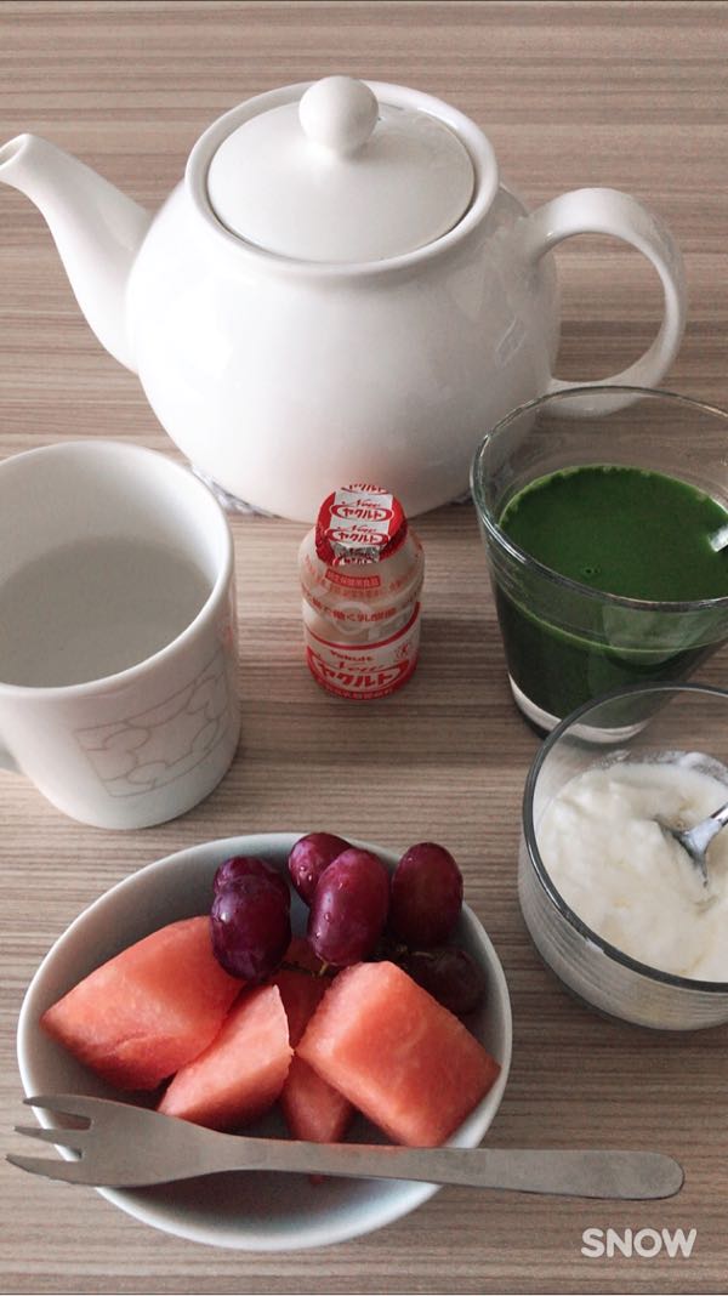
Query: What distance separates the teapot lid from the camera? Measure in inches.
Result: 23.8 inches
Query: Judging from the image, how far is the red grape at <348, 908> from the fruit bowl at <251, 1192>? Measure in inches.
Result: 3.2 inches
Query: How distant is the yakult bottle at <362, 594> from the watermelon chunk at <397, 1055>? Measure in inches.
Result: 6.4 inches
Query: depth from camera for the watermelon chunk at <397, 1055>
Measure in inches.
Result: 19.4 inches
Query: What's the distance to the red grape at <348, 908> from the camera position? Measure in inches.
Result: 20.0 inches
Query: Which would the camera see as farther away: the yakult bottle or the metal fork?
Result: the yakult bottle
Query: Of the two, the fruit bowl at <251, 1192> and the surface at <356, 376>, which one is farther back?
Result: the surface at <356, 376>
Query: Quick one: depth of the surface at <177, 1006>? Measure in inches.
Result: 20.0 inches
